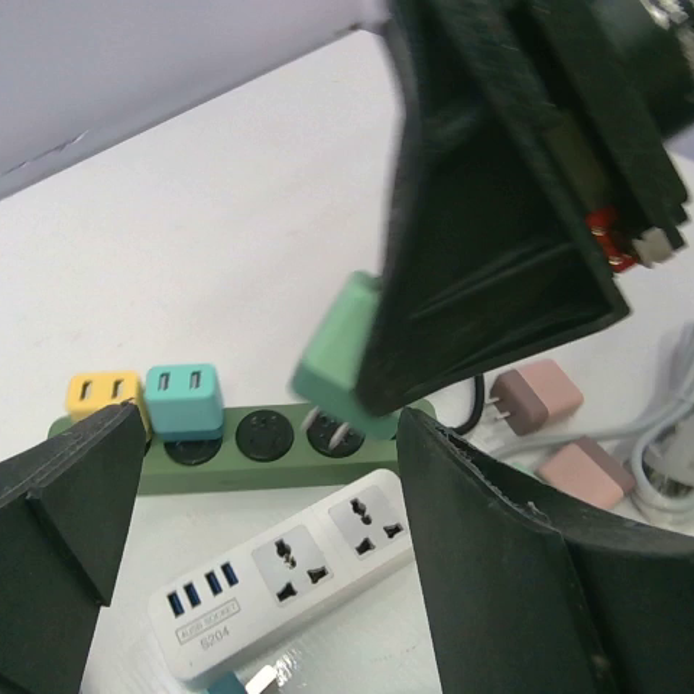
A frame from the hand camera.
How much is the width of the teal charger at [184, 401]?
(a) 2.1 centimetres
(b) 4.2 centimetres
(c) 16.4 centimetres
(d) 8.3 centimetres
b
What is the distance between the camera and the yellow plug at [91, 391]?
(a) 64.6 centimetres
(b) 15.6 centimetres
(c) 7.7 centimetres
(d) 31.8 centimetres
d
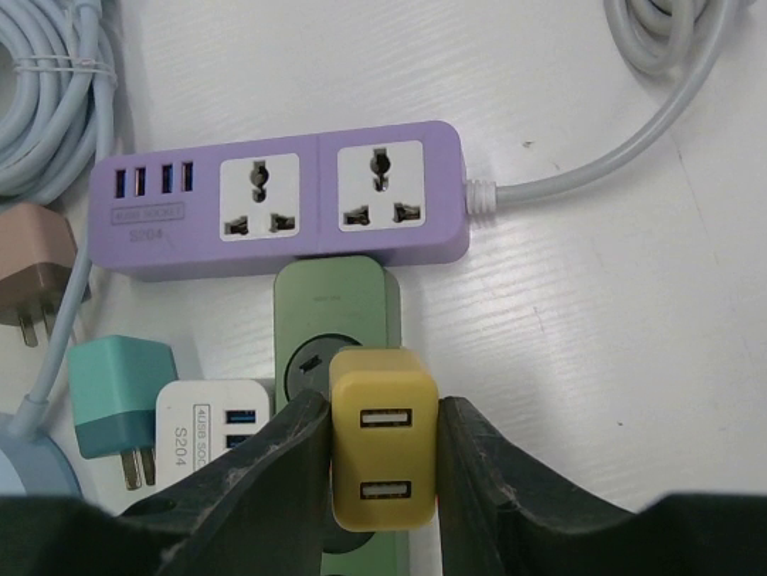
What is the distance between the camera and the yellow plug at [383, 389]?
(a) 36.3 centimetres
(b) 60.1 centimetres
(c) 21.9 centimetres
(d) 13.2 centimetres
d
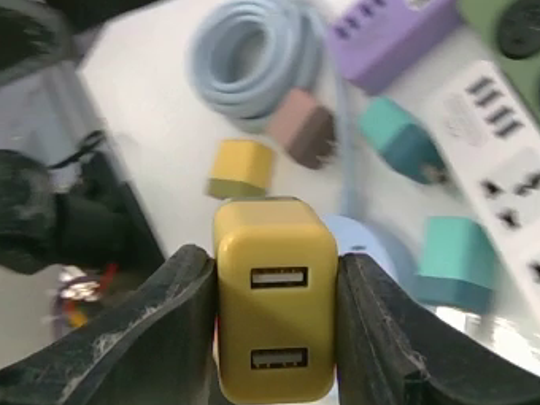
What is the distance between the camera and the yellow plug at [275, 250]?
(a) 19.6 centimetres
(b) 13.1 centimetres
b
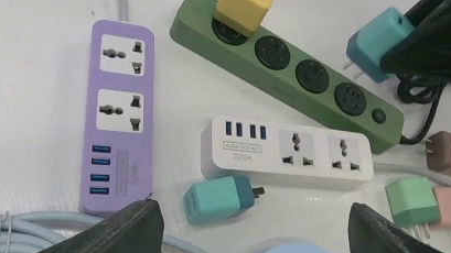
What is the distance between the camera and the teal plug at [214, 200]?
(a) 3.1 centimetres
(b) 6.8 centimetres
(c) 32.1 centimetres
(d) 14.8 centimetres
c
